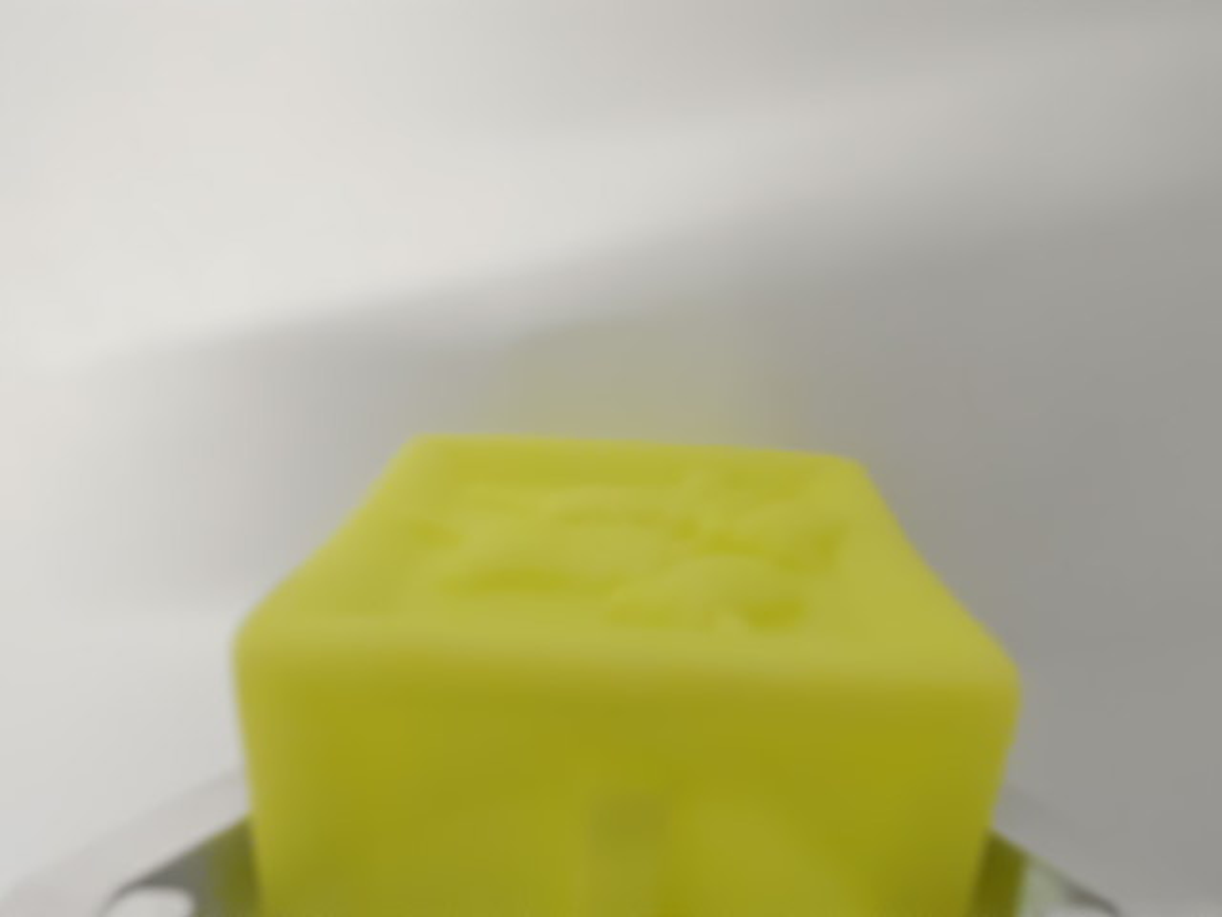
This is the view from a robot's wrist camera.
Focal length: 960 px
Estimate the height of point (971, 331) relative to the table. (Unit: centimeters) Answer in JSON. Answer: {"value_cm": 0.0}
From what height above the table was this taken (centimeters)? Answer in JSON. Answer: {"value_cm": 13.6}
